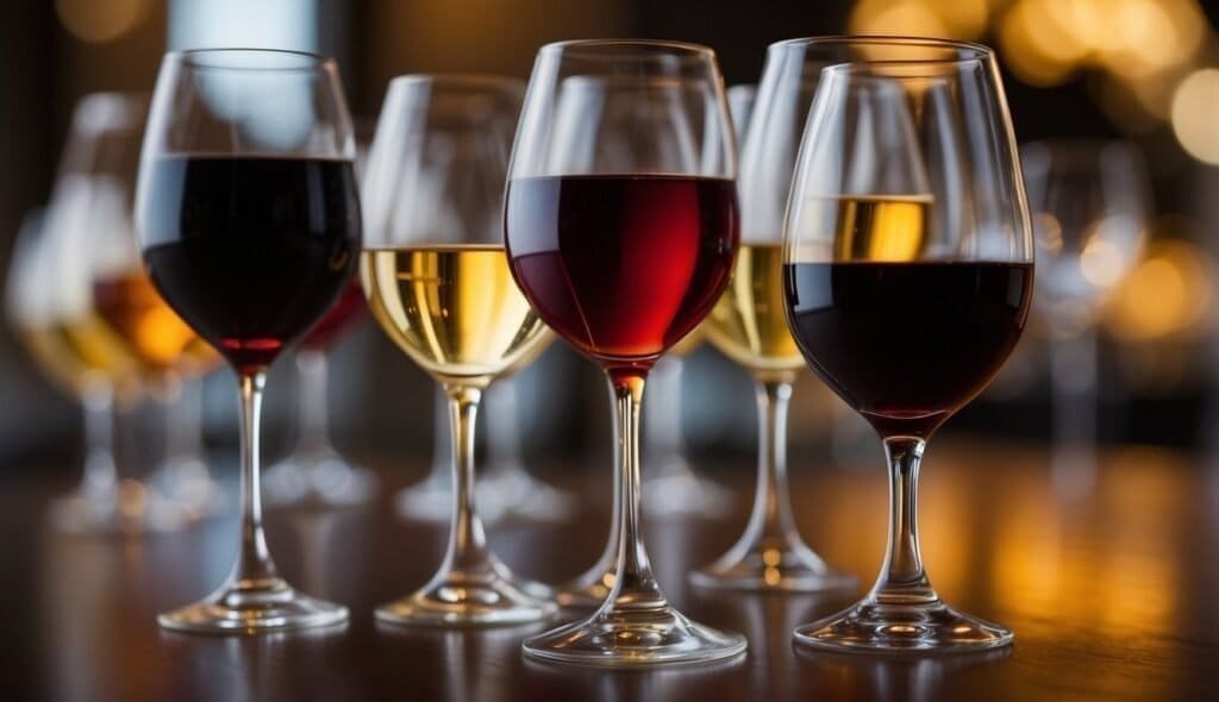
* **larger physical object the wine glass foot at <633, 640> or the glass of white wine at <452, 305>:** glass of white wine
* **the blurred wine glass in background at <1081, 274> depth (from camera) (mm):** 1610
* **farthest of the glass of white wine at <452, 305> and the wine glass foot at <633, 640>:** glass of white wine
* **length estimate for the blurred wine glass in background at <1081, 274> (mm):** 211
